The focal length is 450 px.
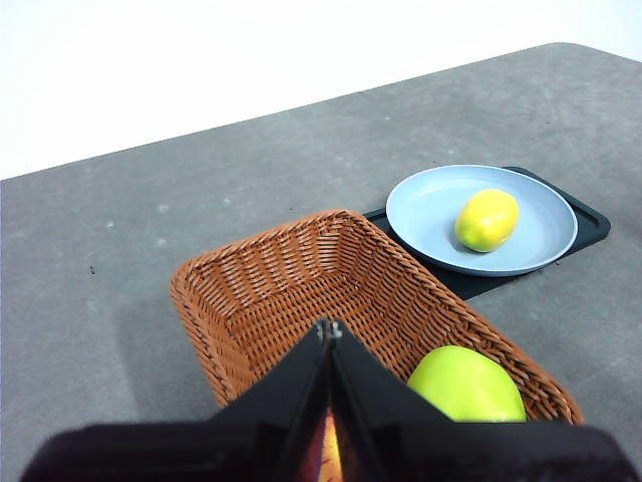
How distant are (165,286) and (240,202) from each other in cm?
16.1

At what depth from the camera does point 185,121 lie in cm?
73.4

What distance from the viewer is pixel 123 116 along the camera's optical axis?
2.242 ft

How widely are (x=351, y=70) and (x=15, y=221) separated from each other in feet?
1.91

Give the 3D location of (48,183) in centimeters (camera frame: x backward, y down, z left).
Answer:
(-64.1, -8.2, 39.2)

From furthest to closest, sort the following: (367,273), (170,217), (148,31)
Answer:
(148,31) → (170,217) → (367,273)

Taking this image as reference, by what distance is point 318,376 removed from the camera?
10.3 centimetres

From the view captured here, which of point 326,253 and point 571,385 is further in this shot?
point 326,253

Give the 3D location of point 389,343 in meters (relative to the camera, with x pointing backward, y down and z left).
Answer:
(-0.391, 0.088, -0.052)

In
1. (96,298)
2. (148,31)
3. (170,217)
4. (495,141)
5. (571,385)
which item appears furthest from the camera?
(495,141)

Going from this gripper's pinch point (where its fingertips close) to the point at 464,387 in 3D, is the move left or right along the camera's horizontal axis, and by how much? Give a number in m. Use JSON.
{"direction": "right", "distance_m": 0.080}

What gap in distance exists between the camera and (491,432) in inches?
2.17

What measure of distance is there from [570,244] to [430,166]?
0.23 metres

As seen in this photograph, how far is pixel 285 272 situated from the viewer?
447 mm

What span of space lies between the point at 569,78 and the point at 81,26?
82.0 cm

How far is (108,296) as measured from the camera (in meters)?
0.47

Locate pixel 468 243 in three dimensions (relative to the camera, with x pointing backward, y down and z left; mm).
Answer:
(-468, 2, -144)

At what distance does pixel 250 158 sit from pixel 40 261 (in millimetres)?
302

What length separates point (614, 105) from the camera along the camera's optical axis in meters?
0.77

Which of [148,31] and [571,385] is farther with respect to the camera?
[148,31]

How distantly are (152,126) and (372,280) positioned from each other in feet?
1.56

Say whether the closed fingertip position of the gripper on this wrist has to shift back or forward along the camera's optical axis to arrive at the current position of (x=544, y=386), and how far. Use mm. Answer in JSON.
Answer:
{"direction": "forward", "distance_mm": 176}

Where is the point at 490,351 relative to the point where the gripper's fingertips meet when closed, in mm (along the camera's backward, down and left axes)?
(-204, 49, -115)

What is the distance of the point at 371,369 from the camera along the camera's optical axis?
0.10 m

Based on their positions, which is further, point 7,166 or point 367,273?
point 7,166

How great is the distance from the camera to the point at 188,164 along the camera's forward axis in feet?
2.20

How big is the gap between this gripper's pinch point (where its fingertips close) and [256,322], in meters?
0.30
